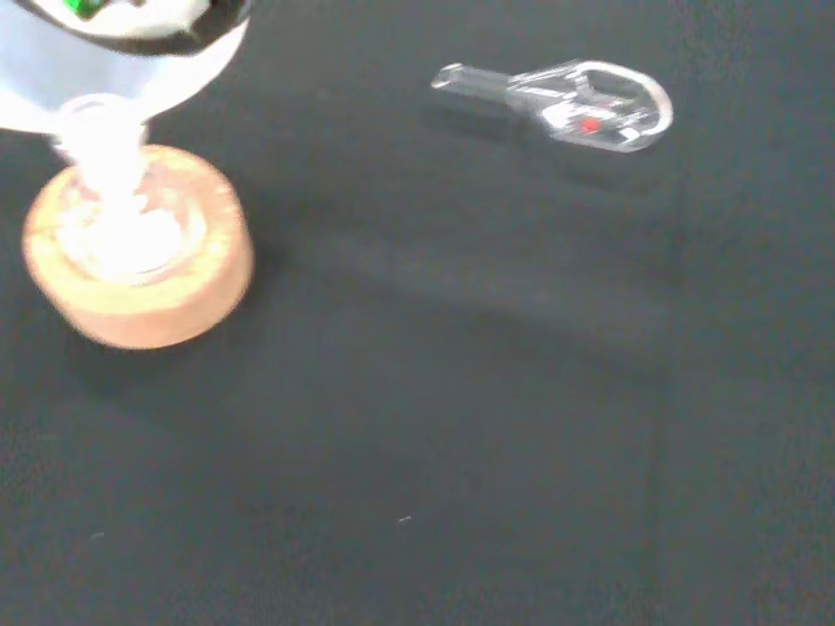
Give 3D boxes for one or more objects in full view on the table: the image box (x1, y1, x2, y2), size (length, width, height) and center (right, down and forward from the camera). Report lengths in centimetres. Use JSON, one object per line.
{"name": "round cork stand", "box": [22, 146, 254, 350], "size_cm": [8.0, 7.1, 3.2], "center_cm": [-10.8, -2.3, 32.1]}

